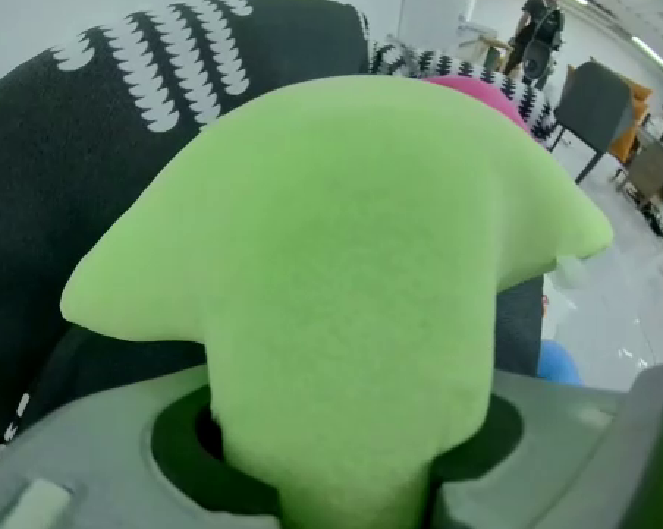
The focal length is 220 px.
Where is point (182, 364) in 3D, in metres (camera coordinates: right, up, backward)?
(-0.146, -0.100, -0.191)

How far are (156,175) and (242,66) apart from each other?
0.227m

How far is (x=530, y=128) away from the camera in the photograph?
437 millimetres

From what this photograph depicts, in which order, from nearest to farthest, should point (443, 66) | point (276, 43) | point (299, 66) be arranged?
point (276, 43)
point (299, 66)
point (443, 66)

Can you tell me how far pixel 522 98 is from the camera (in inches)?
15.61

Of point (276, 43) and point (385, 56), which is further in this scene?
point (385, 56)

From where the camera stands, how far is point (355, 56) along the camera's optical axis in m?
0.482

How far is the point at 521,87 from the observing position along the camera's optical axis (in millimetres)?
387

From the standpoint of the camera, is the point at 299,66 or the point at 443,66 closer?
the point at 299,66

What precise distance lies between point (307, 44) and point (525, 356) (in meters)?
0.677

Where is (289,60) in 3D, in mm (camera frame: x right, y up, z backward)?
(-91, 405, -338)

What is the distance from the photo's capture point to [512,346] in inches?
8.21

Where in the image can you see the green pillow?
(333, 267)

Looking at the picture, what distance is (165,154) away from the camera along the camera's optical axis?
0.247 metres

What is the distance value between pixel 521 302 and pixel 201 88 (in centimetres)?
54.3

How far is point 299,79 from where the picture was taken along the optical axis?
377 millimetres

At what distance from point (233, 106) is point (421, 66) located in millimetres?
584

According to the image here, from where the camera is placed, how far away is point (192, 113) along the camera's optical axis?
0.832ft
